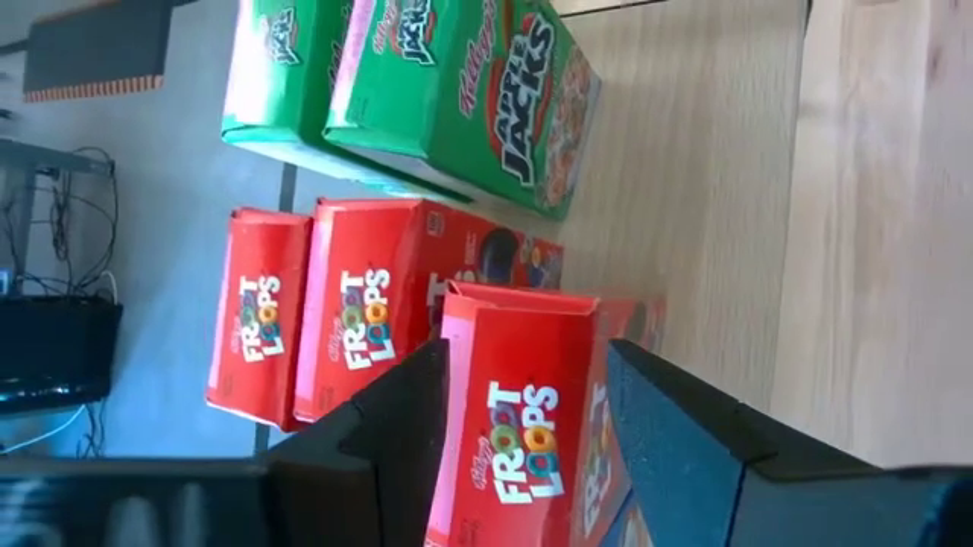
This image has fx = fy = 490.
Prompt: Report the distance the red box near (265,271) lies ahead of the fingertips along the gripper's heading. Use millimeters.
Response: 52 mm.

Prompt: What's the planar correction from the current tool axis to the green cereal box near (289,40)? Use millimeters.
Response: Left by 76 mm and up by 74 mm.

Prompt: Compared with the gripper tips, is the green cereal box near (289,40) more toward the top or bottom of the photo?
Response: Top.

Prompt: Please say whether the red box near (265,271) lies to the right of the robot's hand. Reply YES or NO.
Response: NO.

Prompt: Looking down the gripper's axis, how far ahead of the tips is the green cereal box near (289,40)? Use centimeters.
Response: 8.0 cm.

